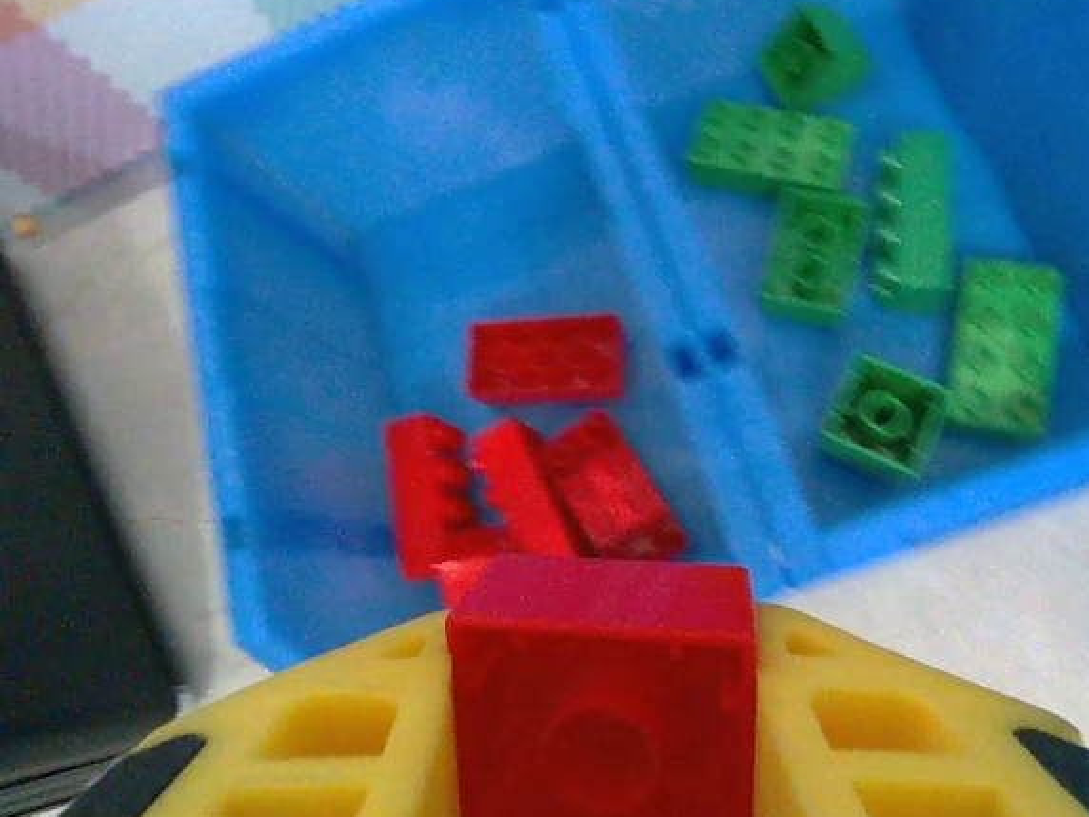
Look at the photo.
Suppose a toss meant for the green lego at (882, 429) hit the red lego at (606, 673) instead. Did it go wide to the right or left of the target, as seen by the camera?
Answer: Left.
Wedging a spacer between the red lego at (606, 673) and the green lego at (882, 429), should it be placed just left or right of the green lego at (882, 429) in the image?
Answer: Left.
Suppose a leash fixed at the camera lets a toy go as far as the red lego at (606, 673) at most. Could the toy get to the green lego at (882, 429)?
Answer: No.
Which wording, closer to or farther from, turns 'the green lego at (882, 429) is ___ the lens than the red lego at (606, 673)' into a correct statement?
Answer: Farther from.
